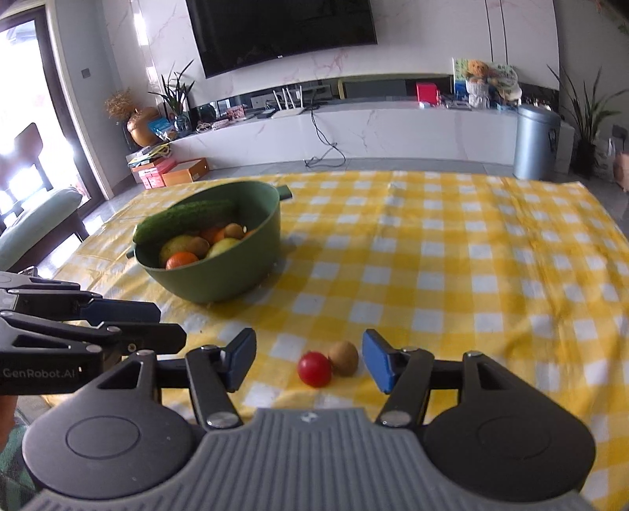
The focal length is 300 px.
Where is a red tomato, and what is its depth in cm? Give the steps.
Location: (313, 368)
Edge pixels: (298, 361), (331, 377)
Apparent size = sqrt((331 - 298)^2 + (377 - 361)^2) = 37 px
Actual size: about 3.1 cm
Distance = focal length * actual size / apparent size = 300 * 3.1 / 37 = 25.1 cm
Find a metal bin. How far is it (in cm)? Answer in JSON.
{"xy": [537, 142], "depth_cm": 102.3}
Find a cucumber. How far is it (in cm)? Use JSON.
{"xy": [185, 218], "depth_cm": 36.0}
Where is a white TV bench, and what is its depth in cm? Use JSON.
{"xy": [374, 126], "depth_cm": 152.8}
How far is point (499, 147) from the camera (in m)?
1.33
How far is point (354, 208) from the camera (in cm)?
45.1
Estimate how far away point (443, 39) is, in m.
1.22
